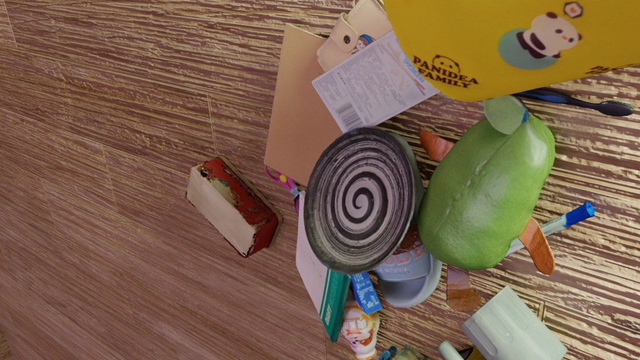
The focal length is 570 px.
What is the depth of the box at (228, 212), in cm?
94.3
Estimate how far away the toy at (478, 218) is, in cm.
62.8
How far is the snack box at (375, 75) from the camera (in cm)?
66.4
